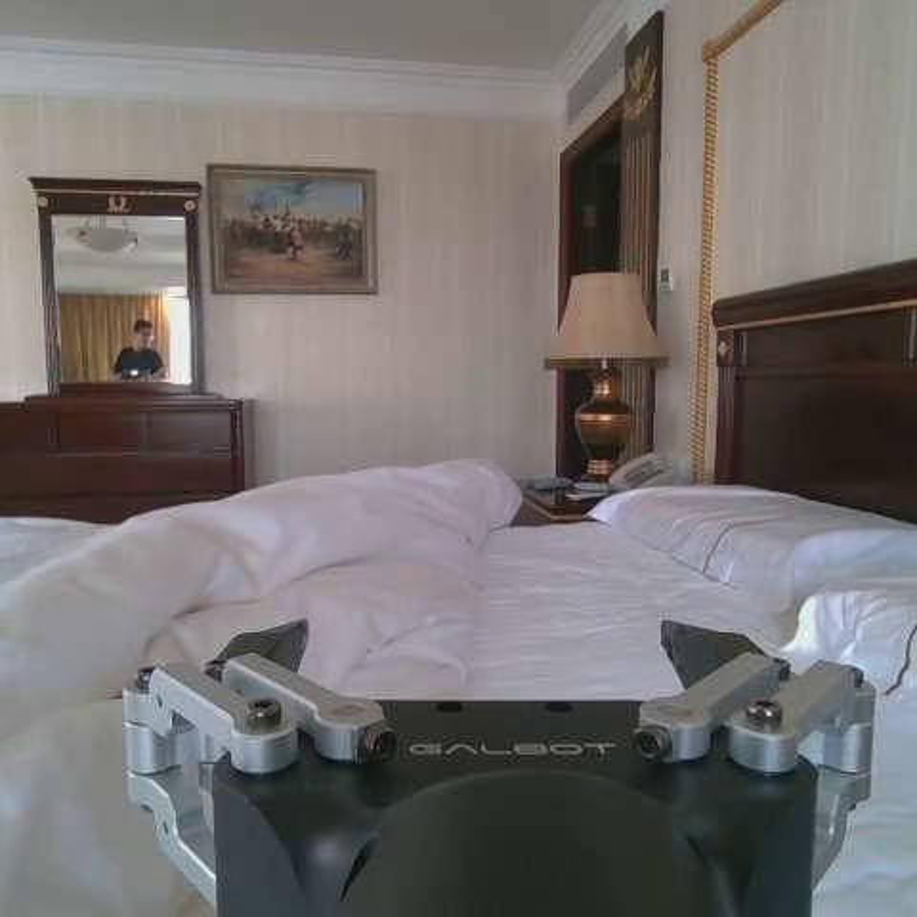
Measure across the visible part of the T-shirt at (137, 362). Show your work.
Real span ~ 22.0 cm
Endpoints: (115, 362), (163, 362)
Span in pixels = 163 - 115 = 48 px
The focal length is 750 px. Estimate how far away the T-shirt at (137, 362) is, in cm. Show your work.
Depth = focal length * real span / span in pixels = 750 * 22.0 / 48 = 343.8 cm
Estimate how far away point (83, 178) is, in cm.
337.4
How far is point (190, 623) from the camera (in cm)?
52.0
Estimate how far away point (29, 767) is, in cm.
28.2
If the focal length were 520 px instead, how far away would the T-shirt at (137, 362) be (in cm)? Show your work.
Depth = focal length * real span / span in pixels = 520 * 22.0 / 48 = 238.3 cm
